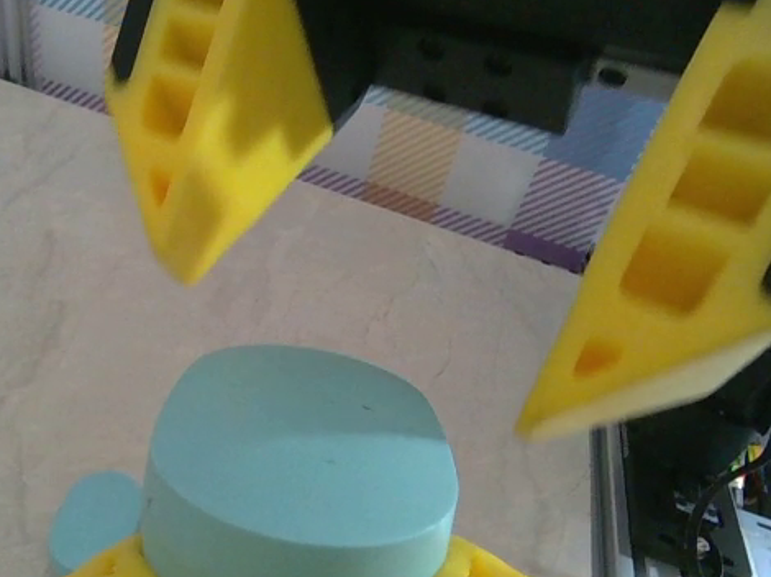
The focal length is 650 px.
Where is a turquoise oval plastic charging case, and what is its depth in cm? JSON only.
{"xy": [304, 482], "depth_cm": 7.2}
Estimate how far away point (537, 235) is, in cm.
72.8
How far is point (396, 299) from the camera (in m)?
0.561
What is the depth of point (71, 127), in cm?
70.0
